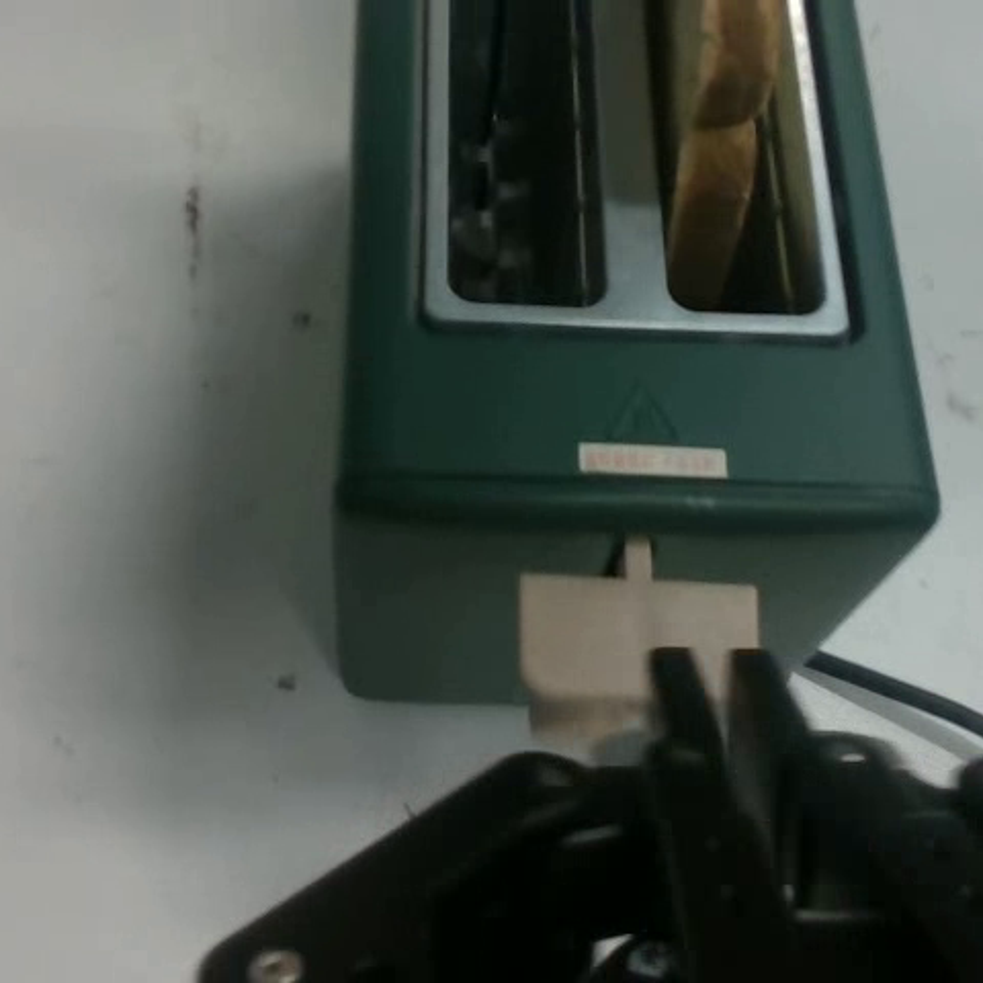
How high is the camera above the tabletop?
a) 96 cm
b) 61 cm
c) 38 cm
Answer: c) 38 cm
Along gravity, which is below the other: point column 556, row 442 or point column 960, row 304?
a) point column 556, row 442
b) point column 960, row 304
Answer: b) point column 960, row 304
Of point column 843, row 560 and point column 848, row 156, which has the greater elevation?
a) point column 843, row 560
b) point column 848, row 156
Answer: b) point column 848, row 156
